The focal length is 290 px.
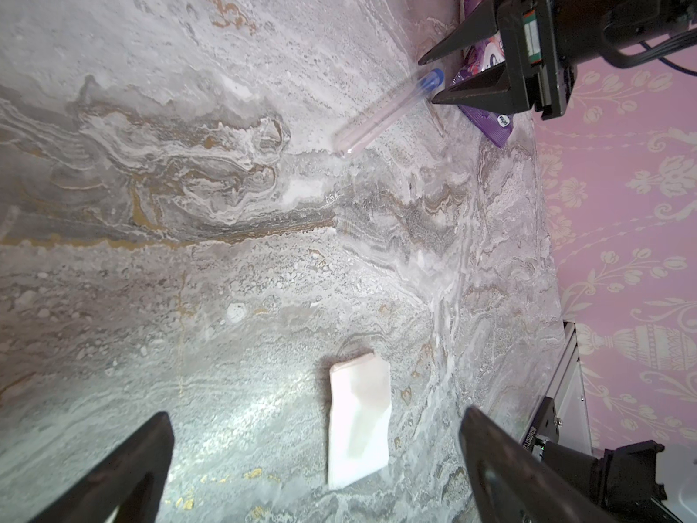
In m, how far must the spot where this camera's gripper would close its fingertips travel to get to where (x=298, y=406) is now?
0.092

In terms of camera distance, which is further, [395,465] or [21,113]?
[395,465]

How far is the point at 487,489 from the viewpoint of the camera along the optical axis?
0.088 meters

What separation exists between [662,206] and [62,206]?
739 millimetres

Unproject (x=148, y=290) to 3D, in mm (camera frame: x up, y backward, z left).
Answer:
(-12, -124, 91)

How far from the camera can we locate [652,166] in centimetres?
51.2

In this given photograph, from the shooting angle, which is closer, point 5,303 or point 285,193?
point 5,303

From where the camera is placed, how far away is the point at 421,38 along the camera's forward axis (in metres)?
0.292

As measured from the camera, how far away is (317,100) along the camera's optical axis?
197 millimetres

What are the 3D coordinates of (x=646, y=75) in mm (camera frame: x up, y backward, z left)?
(262, -486, -442)

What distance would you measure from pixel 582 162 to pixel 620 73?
0.127 metres

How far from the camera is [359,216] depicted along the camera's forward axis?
0.726ft

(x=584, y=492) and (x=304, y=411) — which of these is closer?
(x=304, y=411)

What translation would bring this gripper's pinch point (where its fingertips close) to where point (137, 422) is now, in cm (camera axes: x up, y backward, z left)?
(-1.7, -2.4, 8.2)

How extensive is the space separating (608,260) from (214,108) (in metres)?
0.696

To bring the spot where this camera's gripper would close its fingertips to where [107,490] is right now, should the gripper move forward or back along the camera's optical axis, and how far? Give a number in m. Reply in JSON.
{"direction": "back", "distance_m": 0.034}

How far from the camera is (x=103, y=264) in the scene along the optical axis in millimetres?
112

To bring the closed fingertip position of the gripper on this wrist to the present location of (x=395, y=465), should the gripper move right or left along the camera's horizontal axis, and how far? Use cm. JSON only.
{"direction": "right", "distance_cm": 4.6}

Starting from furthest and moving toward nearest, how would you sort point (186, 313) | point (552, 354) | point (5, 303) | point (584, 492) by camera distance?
point (552, 354), point (584, 492), point (186, 313), point (5, 303)

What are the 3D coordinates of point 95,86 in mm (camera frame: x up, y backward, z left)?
(70, -112, 107)

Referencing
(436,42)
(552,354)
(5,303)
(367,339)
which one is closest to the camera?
(5,303)

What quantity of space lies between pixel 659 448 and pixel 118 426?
1.681 ft

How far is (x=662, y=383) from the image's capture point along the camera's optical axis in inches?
23.29

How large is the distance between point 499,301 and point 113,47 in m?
0.423

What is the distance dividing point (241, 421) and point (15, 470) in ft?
0.282

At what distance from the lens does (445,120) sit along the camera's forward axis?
0.318 meters

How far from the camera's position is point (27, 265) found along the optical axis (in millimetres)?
96
